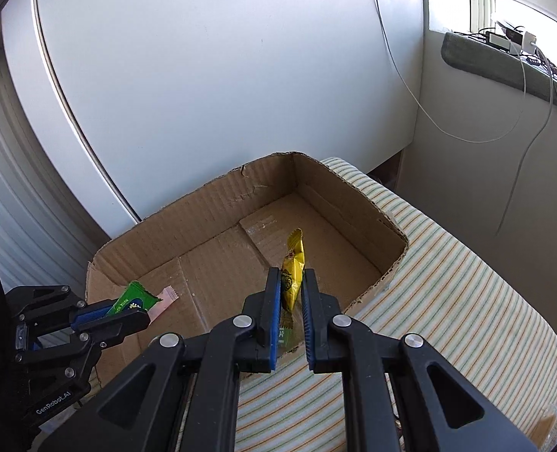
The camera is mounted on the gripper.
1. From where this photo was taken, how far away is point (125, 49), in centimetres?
12.9 centimetres
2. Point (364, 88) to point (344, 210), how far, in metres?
0.252 metres
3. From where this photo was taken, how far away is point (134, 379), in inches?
2.0 inches
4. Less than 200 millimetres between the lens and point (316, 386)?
yes
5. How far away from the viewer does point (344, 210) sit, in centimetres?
21.5 centimetres
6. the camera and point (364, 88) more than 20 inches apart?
no
